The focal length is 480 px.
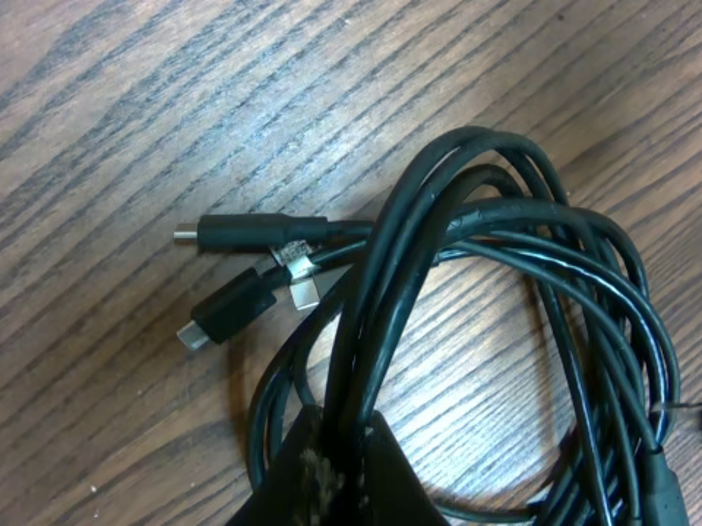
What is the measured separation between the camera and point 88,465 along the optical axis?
0.426ft

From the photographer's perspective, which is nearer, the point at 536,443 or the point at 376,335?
the point at 376,335

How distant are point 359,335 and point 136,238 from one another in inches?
3.12

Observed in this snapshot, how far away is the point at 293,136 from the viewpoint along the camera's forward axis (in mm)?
139

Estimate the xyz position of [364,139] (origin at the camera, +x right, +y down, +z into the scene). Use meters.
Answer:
(0.004, -0.037, 0.143)

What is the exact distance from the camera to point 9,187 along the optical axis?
123 millimetres

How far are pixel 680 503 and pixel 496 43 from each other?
164 mm

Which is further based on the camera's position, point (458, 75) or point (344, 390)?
point (458, 75)

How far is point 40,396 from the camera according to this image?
12.7 centimetres

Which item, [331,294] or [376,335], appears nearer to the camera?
[376,335]

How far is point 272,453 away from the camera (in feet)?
0.445

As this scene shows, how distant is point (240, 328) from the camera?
13.2 cm

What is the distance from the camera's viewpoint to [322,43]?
0.139 m

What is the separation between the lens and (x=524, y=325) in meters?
0.158

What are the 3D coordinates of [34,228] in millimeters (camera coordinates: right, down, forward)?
(-84, -9, 125)

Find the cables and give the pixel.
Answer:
(496, 233)

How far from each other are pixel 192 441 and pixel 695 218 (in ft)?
0.614

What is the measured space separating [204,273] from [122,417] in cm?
4.6
